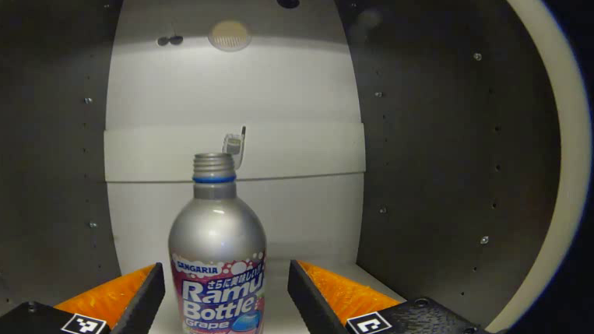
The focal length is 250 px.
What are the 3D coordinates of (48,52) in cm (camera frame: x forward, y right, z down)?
(10.9, -20.4, -11.5)

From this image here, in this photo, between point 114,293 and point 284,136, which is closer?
point 114,293

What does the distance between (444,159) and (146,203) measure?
1.119 feet

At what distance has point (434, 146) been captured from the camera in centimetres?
22.2

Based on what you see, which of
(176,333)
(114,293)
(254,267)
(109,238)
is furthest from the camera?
(109,238)

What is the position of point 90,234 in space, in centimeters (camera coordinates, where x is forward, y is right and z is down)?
(19.6, -22.1, 9.2)

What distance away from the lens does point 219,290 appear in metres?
0.122

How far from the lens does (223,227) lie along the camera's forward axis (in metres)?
0.129

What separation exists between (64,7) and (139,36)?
146 mm

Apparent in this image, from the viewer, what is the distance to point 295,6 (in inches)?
12.23

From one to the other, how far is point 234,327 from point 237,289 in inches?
1.52

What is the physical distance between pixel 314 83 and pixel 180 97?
179mm

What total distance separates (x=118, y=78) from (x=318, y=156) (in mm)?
294

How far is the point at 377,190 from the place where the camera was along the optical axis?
0.322m

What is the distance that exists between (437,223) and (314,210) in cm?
16.8

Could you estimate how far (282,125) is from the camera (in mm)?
313

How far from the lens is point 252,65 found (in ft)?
0.978

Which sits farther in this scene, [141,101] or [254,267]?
[141,101]

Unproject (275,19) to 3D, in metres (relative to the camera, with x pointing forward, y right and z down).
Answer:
(0.303, -0.017, -0.240)

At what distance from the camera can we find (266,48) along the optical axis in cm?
30.2

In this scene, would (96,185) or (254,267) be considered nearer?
(254,267)

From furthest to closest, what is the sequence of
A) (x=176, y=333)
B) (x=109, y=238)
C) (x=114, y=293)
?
(x=109, y=238), (x=176, y=333), (x=114, y=293)

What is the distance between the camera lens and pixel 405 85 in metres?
0.248
